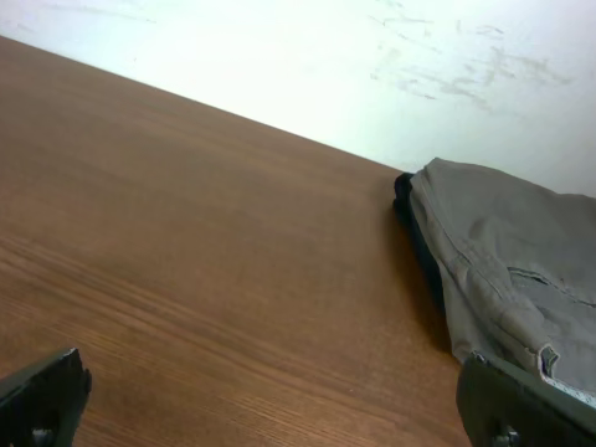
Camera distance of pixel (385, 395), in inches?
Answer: 11.4
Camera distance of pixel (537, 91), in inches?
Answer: 21.0
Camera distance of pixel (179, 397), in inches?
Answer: 9.6
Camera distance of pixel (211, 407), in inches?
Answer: 9.7
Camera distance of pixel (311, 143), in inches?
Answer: 23.9
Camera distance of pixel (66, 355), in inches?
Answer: 3.3
